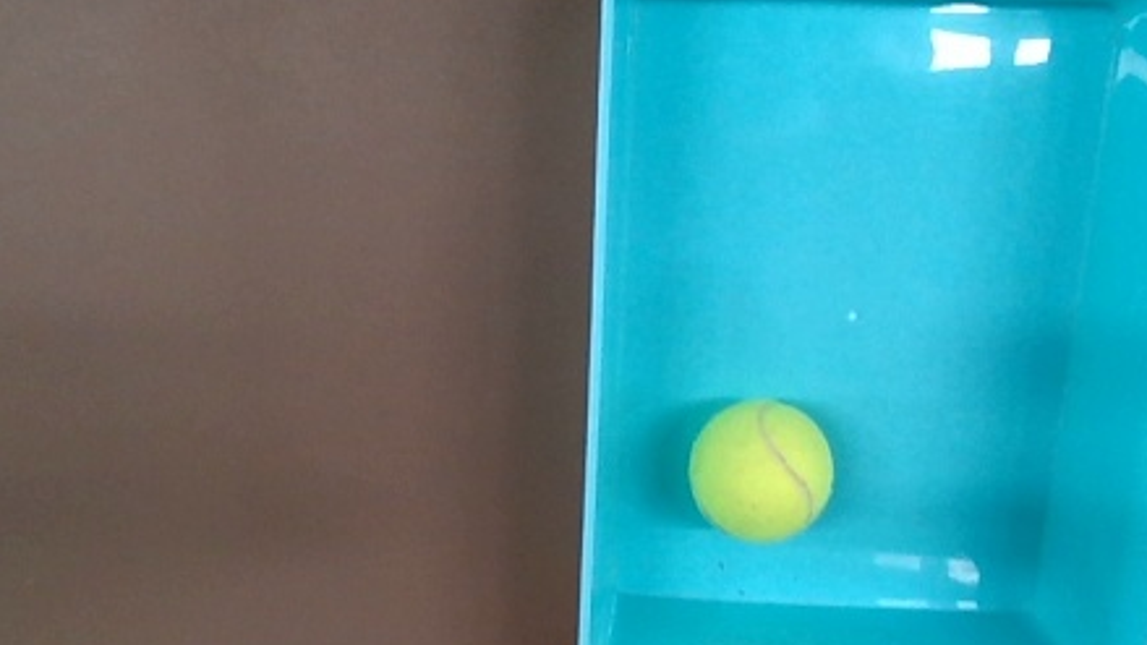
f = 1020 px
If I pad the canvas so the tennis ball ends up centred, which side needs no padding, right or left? left
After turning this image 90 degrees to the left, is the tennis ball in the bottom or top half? top
